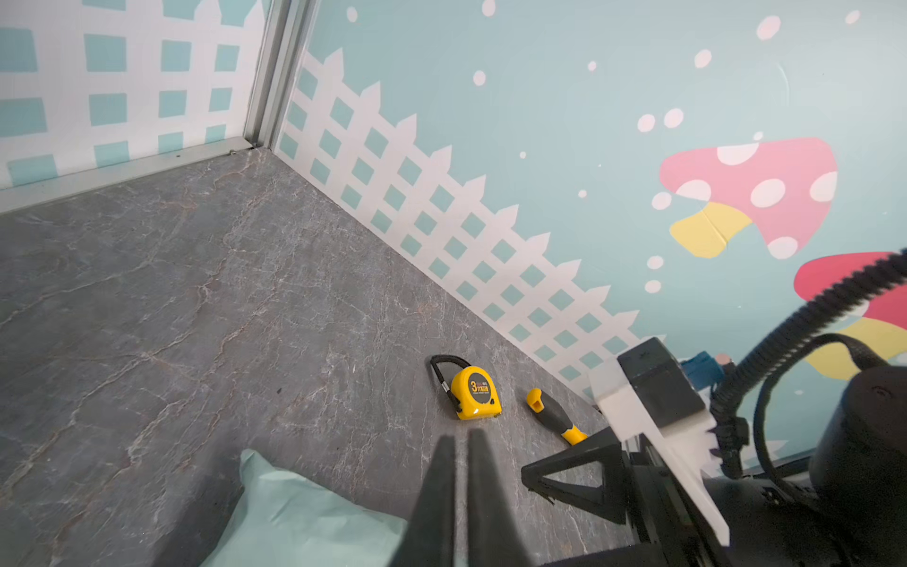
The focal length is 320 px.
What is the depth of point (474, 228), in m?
0.489
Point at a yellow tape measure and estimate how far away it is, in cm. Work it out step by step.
Position in the image: (470, 390)
Edge pixels: (451, 355), (485, 416)
Size in the image = sqrt((485 - 451)**2 + (416 - 355)**2) = 70 px
Real size ~ 8.2 cm
Depth = focal length * real size / size in the image = 320 * 8.2 / 70 = 37.5 cm
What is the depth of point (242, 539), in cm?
19.3
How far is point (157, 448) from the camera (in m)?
0.211
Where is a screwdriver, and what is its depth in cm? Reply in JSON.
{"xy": [546, 408], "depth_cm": 42.6}
